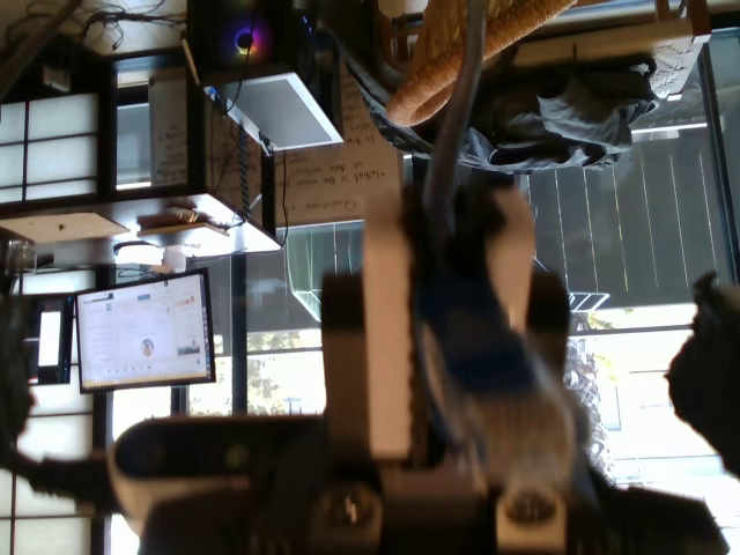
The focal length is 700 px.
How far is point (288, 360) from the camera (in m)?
2.894
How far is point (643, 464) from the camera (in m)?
3.043
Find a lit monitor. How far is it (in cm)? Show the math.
Position in the image: (146, 330)
Endpoints: (79, 335), (212, 325)
Apparent span = √((212 - 79)² + (335 - 325)²) = 133 px
Physical span ≈ 37.8 cm
Depth = focal length × physical span / apparent span = 700 × 37.8 / 133 = 198.9 cm
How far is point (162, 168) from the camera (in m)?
2.575
